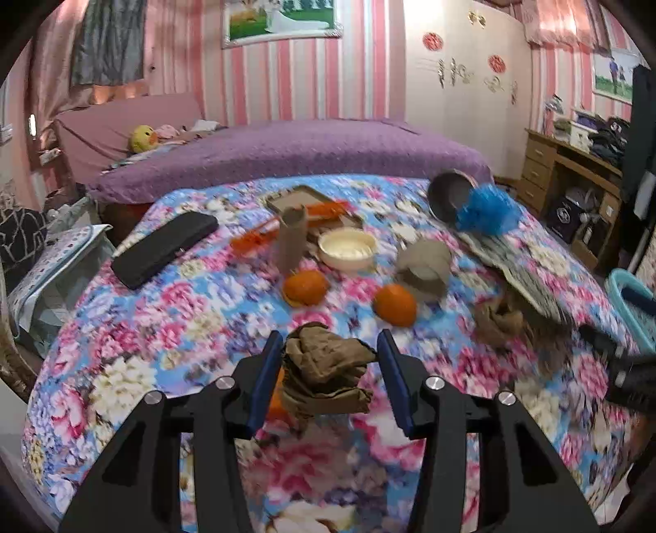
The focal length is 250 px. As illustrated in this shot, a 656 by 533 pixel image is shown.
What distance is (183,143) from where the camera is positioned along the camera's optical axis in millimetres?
1512

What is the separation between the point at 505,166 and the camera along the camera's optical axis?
214.6 centimetres

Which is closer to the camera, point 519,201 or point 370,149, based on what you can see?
point 370,149

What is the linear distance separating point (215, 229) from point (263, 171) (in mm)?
703

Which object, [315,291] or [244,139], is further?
[244,139]

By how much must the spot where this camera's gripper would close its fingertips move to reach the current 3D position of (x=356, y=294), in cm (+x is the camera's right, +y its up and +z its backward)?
(2.5, 1.2, -9.2)

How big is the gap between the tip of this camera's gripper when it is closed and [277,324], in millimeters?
78

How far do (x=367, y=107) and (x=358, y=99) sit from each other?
14.1 cm

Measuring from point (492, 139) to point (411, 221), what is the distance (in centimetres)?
267.2

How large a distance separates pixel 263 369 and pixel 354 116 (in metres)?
2.993

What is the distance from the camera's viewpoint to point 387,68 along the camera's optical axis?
211.1 centimetres

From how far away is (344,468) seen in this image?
0.105 metres

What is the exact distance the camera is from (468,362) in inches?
6.21

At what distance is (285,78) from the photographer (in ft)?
7.159

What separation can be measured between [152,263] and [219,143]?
4.031 ft

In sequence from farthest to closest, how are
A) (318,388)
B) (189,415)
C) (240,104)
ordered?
(240,104)
(318,388)
(189,415)

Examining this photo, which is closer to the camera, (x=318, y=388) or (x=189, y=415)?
(x=189, y=415)

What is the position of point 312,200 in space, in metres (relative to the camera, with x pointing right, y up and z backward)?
(-0.024, 0.104, -0.370)

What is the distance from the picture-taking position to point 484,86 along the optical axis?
5.485ft

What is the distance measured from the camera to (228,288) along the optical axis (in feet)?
0.747

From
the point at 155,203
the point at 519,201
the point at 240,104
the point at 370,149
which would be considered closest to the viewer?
the point at 155,203

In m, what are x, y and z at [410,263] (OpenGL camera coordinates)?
(0.068, 0.005, -0.202)

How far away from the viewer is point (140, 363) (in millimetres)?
150

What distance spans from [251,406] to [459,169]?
3.741ft

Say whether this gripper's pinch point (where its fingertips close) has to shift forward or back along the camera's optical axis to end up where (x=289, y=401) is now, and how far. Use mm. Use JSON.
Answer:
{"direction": "back", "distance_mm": 23}

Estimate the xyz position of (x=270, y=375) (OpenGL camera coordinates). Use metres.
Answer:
(-0.022, -0.041, -0.090)

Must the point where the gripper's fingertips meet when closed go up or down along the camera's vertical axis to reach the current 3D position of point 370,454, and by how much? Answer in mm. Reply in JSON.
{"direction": "down", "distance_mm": 67}
